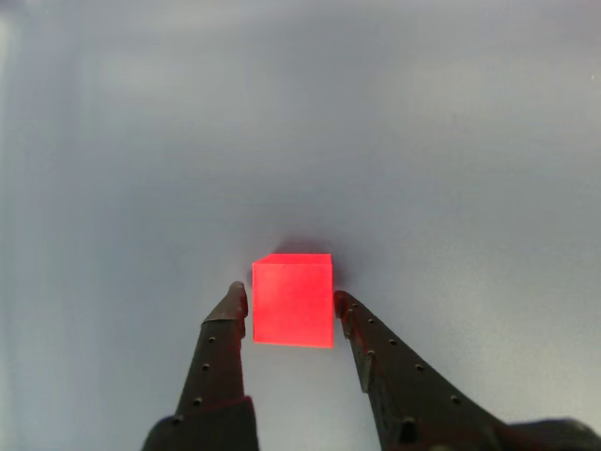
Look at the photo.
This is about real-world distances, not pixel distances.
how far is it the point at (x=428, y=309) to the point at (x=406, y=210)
The actual distance between the point at (x=428, y=309) and the point at (x=406, y=210) is close to 6.1 centimetres.
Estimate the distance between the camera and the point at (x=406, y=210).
The point at (x=406, y=210) has a depth from the camera of 13.6 centimetres.
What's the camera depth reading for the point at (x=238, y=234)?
The camera sees the point at (x=238, y=234) at a depth of 14.4 centimetres.
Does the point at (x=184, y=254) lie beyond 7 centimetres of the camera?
yes
